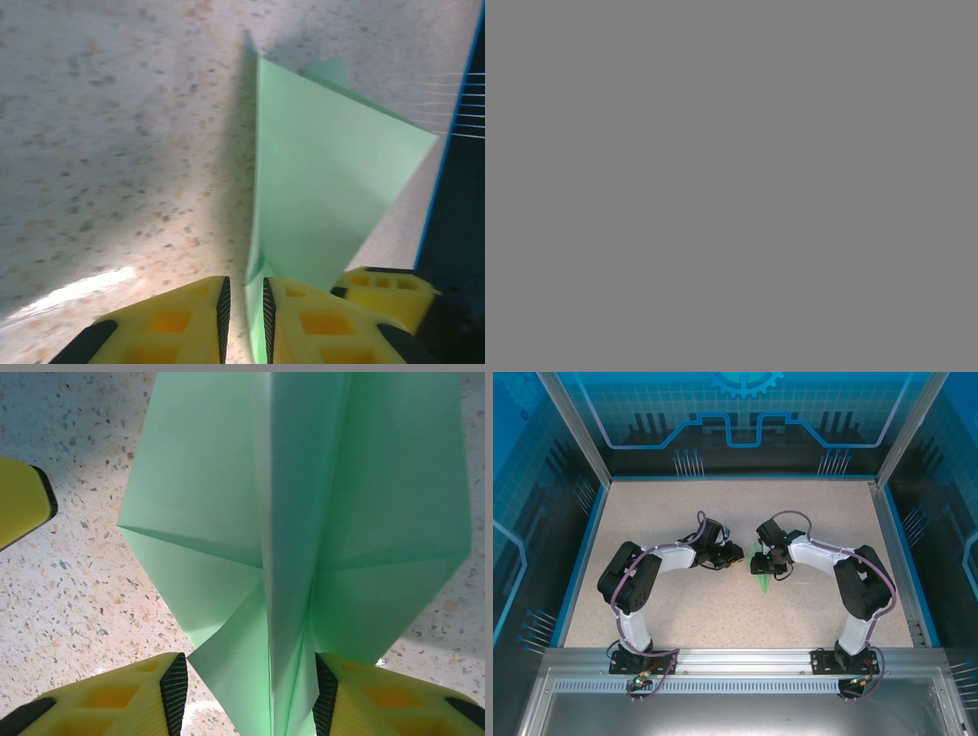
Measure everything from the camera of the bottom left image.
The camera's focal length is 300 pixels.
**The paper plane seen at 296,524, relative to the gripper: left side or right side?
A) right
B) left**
A

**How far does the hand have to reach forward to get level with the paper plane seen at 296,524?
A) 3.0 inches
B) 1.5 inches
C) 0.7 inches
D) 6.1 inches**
C

